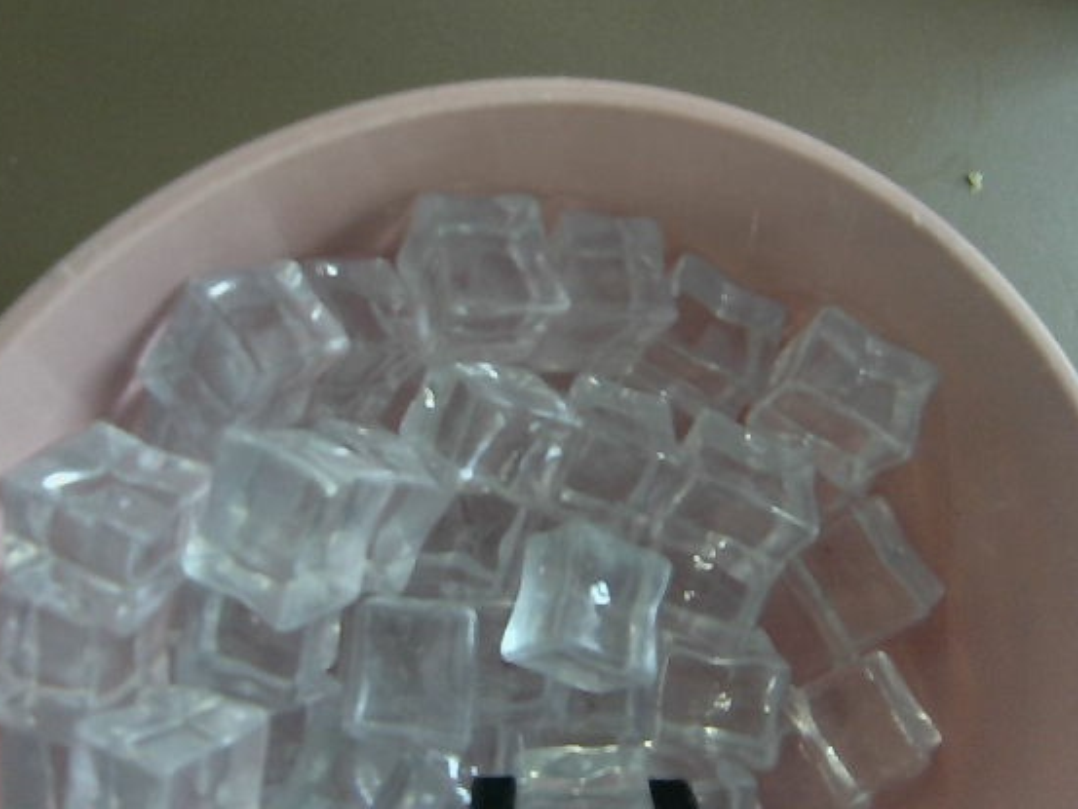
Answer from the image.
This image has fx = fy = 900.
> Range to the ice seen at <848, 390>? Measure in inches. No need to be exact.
7 inches
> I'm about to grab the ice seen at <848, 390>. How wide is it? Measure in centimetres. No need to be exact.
3 centimetres
